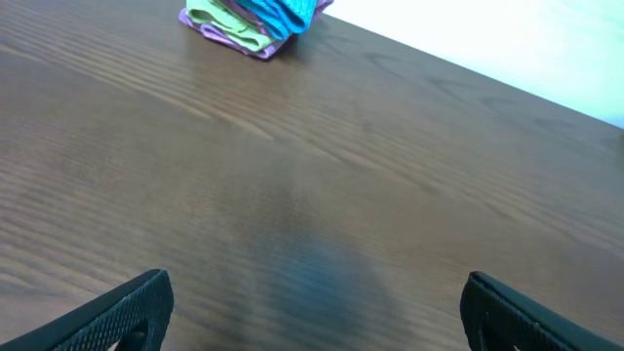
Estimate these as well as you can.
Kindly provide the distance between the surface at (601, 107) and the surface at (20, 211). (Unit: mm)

866 mm

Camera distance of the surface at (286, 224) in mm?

257 mm

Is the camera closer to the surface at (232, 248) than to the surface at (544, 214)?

Yes

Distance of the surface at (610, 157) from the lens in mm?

517 mm

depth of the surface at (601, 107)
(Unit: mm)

610 mm

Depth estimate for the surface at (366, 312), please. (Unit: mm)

230 mm

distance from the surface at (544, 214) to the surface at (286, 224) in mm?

311 mm

